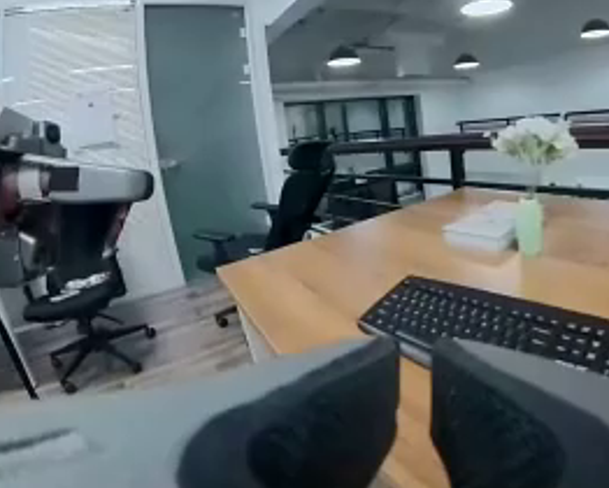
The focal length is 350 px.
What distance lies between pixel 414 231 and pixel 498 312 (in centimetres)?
54.1

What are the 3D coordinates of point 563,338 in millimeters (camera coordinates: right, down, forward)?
(309, 135, 364)

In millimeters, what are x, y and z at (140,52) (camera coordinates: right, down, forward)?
(-1420, -1459, 2627)

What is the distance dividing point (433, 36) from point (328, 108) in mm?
2378

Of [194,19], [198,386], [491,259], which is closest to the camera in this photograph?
[198,386]

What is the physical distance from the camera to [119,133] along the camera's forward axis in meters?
2.740

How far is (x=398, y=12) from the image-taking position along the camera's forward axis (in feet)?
15.982

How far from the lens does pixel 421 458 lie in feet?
1.122

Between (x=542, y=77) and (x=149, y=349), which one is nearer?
(x=149, y=349)

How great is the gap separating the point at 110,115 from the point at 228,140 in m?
0.998

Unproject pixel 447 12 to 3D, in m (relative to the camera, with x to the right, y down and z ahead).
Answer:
(2.251, -3.913, 4.753)

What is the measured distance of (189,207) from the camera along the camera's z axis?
310.7cm

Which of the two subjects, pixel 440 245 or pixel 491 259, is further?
pixel 440 245

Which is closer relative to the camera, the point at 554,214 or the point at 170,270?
the point at 554,214

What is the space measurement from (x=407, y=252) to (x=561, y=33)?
611.7 centimetres

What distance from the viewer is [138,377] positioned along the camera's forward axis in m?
1.994

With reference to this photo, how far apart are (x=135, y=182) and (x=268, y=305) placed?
0.483 meters

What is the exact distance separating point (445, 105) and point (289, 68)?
317.6 centimetres

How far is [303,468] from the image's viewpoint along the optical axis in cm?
7.9

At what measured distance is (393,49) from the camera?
521.1 cm

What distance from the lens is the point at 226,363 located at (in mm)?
2003

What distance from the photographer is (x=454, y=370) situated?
0.097m

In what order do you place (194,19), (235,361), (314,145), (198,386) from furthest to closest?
(194,19) → (235,361) → (314,145) → (198,386)
